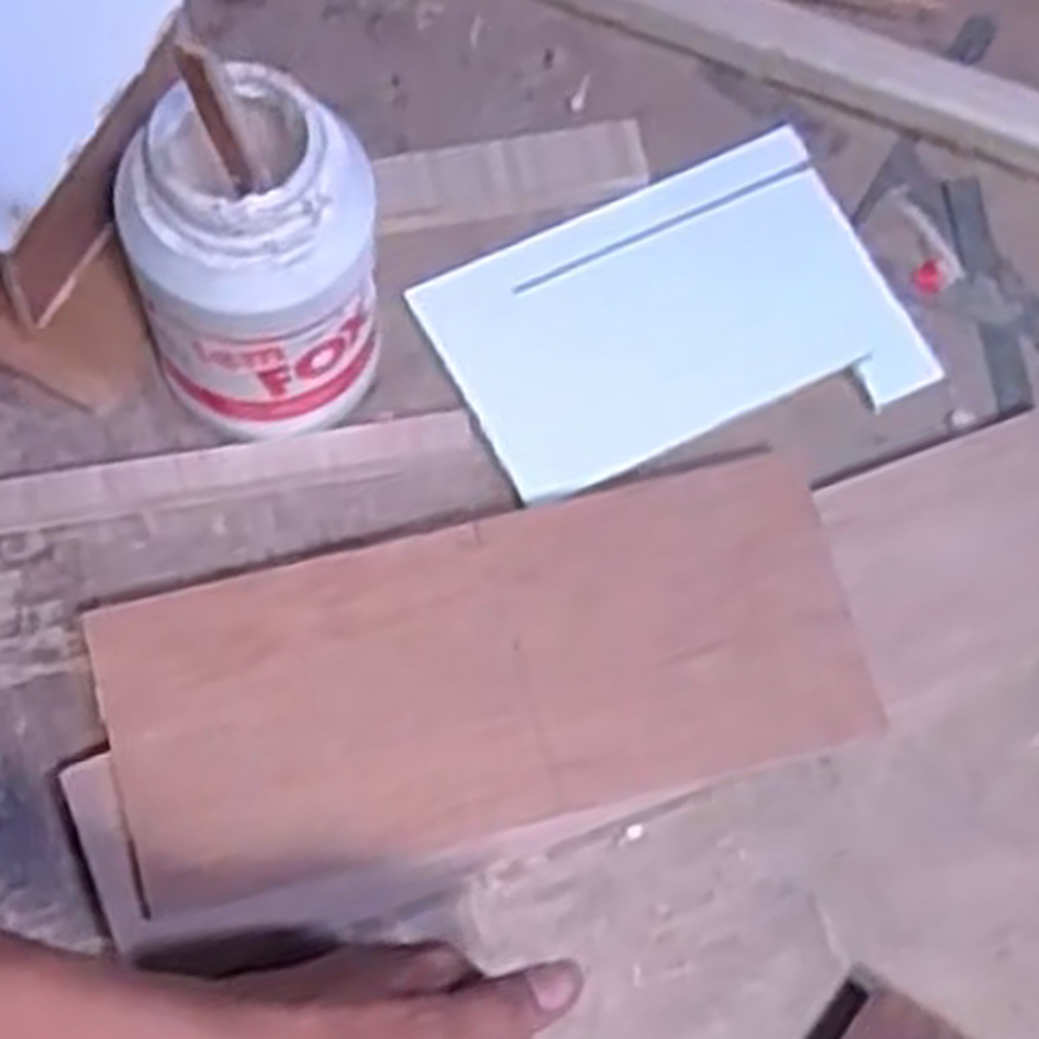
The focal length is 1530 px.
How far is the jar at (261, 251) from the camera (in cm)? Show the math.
Edges: (245, 62), (245, 440)
Actual size ≈ 15.1 cm
Apparent size = 440 - 62 = 378 px
Depth = focal length × actual size / apparent size = 1530 × 15.1 / 378 = 61.1 cm
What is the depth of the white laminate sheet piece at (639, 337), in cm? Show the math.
Edges: (471, 416), (865, 245)
Actual size ≈ 19.2 cm
Apparent size = √((865 - 471)² + (416 - 245)²) = 430 px
Depth = focal length × actual size / apparent size = 1530 × 19.2 / 430 = 68.3 cm
